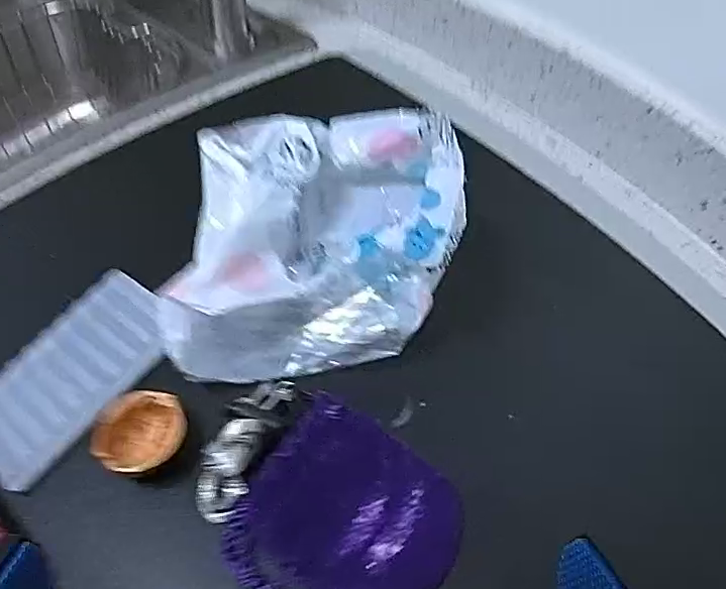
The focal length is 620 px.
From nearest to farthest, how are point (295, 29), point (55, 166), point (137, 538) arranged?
point (137, 538), point (55, 166), point (295, 29)

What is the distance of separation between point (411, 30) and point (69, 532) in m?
0.40

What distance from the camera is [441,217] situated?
0.23 metres

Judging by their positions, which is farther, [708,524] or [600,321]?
[600,321]

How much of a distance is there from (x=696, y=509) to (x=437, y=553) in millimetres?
116

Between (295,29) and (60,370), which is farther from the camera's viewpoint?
(295,29)

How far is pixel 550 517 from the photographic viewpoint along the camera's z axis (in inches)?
8.71

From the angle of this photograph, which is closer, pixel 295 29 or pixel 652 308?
pixel 652 308

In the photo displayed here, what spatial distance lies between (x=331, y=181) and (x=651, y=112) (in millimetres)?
192

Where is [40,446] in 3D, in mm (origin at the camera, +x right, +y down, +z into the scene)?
(-133, 61, 226)

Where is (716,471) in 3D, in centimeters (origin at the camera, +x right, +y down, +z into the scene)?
(15.8, 7.2, 23.4)

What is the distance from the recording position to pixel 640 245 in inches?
12.56

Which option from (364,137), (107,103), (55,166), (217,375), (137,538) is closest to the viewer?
(137,538)

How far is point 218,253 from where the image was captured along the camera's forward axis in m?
0.24

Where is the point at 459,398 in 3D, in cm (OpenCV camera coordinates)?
(4.1, 4.3, 25.5)

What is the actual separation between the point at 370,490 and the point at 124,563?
9.7 centimetres

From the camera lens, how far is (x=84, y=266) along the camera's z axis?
29.9cm

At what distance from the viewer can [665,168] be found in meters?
0.32

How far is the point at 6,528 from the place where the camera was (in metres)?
0.19

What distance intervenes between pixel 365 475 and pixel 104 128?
0.957 ft

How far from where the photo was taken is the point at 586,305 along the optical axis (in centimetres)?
29.0

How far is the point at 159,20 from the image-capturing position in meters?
0.51

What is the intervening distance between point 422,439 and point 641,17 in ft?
0.84
